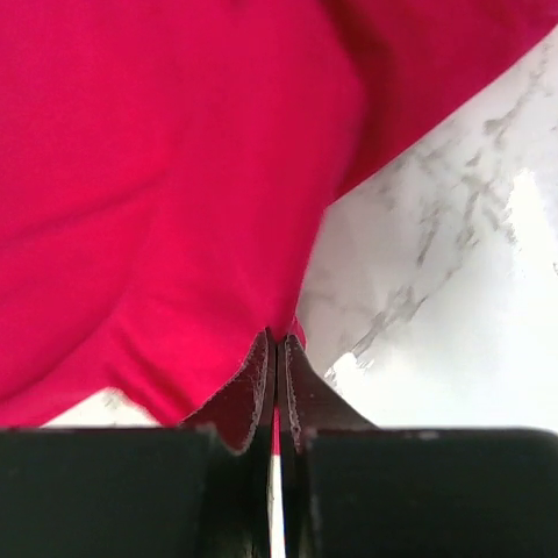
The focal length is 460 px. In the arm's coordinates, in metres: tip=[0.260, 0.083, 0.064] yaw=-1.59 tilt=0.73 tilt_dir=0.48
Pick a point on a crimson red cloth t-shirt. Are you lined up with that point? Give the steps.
Crimson red cloth t-shirt: at (131, 165)
Where the gripper would land if it went straight down: (323, 304)
Offset right in the picture ≈ -0.091 m
Offset up in the picture ≈ 0.058 m
Picture right, in the arm's axes = (cos(yaw), sin(yaw)) = (cos(-1.59), sin(-1.59)) = (-0.019, -1.000)
Picture up, in the arm's axes = (-sin(yaw), cos(yaw)) = (1.000, -0.019)
Move = offset right · picture right + offset up · picture up = -0.091 · (-0.019, -1.000) + 0.058 · (1.000, -0.019) = (0.060, 0.090) m
New position = tip + move = (0.260, 0.083) + (0.060, 0.090) = (0.320, 0.173) m
Distance to move = √(0.060² + 0.090²) = 0.108 m
Lined up (within 0.02 m)? 0.108 ≥ 0.02, so no
